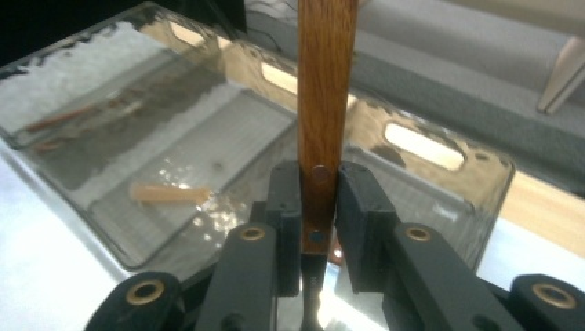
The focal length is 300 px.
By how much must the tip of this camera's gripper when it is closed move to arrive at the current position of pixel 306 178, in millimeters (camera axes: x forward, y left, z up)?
(-25, 4, 3)

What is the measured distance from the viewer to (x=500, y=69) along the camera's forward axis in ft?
5.212

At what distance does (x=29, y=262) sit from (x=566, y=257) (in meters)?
0.518

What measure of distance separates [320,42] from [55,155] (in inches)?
13.39

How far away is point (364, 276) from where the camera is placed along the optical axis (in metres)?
0.075

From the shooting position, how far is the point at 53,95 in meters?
0.409

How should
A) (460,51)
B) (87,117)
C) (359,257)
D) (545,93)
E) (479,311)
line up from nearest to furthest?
(479,311)
(359,257)
(87,117)
(545,93)
(460,51)

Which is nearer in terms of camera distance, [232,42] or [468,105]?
[232,42]

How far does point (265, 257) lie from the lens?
0.061 m

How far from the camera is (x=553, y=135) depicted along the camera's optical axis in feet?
4.217

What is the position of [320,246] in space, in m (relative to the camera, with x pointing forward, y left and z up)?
(0.096, -0.009, -0.026)

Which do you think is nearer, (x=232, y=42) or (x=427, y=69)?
(x=232, y=42)

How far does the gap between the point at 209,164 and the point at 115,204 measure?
108 mm

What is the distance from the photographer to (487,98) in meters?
1.447

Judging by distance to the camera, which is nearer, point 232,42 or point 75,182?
point 75,182

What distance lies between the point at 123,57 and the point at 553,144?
1.585 m

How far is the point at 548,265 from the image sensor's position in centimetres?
28.0

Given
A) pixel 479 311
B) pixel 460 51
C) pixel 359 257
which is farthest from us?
pixel 460 51

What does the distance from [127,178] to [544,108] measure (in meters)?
1.697

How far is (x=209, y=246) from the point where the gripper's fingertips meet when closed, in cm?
20.7

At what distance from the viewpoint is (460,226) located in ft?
0.985

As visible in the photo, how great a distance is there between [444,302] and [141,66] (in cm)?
53.9

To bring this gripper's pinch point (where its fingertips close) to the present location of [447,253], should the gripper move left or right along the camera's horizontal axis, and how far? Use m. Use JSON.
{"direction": "right", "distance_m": 0.024}

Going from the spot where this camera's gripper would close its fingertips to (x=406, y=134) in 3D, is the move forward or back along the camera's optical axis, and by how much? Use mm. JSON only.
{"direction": "forward", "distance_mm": 197}

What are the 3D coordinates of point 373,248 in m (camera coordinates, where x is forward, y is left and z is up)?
(0.072, -0.020, -0.020)

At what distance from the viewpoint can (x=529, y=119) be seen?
1.350 m

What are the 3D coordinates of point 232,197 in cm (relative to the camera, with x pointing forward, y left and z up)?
(26.3, 5.2, -2.8)
